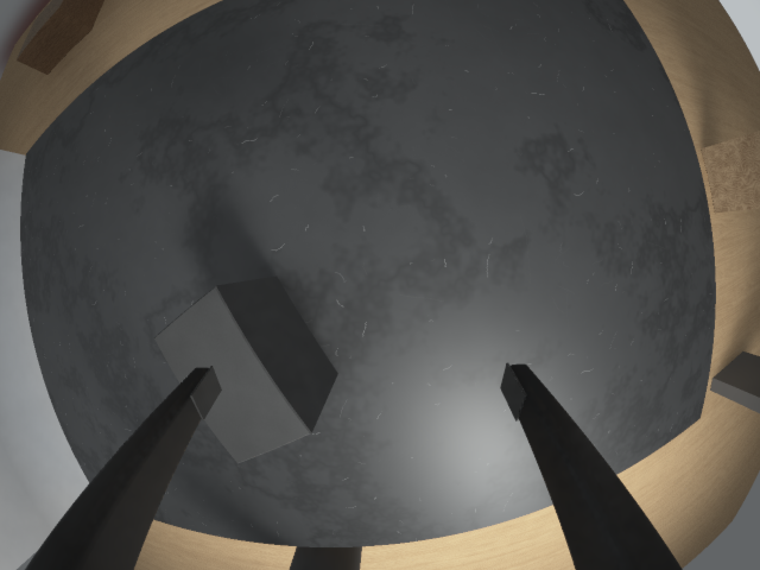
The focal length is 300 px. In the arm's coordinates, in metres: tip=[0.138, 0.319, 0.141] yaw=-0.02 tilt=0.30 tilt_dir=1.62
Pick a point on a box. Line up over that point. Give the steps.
Box: pixel (252, 365)
Where the gripper would land: (373, 314)
Gap right in the picture ≈ -0.055 m
Gap up in the picture ≈ -0.008 m
Picture right, in the arm's axes = (cos(yaw), sin(yaw)) = (cos(-0.02), sin(-0.02)) = (1.000, -0.020)
Picture up, in the arm's axes = (-sin(yaw), cos(yaw)) = (0.020, 1.000)
Move = gap right * picture right + gap up * picture up = -0.055 * (1.000, -0.020) + (-0.008) * (0.020, 1.000) = (-0.055, -0.007) m
Goal = tip + move = (0.138, 0.319) + (-0.055, -0.007) = (0.083, 0.312) m
Distance to move = sqrt((-0.055)^2 + (-0.007)^2) = 0.055 m
Lined up already (within 0.02 m)? 0.055 >= 0.02, so no
